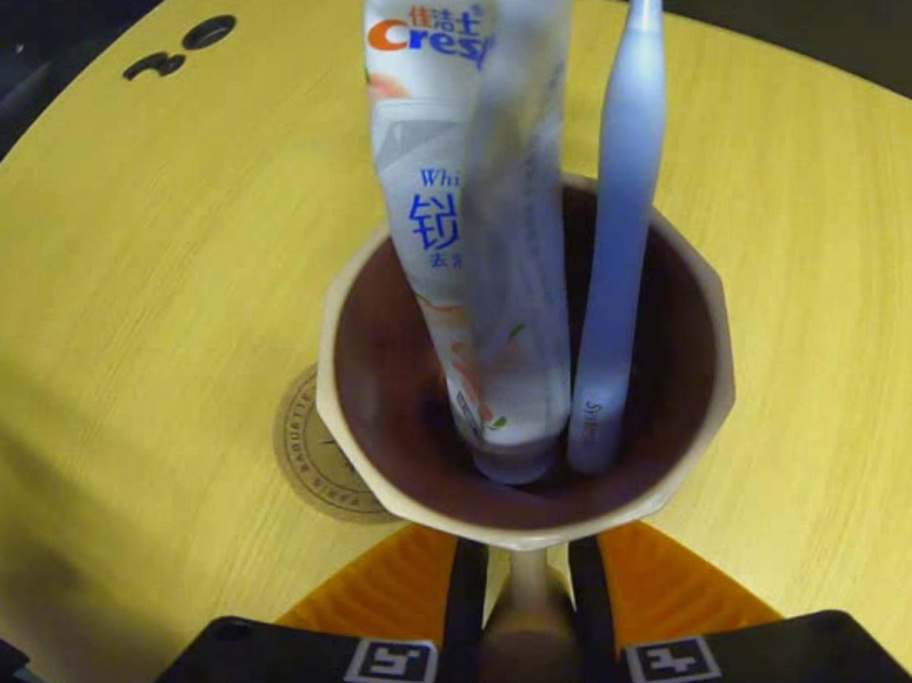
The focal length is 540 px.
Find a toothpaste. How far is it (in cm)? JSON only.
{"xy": [476, 207], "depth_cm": 8.4}
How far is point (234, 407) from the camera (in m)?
0.25
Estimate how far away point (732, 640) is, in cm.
6.3
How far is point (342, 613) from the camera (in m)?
0.08
